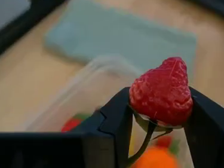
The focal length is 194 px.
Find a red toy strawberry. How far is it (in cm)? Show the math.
Location: (161, 96)
Edge pixels: (129, 100), (189, 89)
Apparent size = sqrt((189 - 129)^2 + (100 - 89)^2) = 61 px
Actual size ≈ 2.7 cm
Distance = focal length * actual size / apparent size = 194 * 2.7 / 61 = 8.6 cm
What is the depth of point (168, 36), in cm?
38.2
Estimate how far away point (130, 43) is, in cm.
35.1
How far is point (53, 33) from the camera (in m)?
0.333
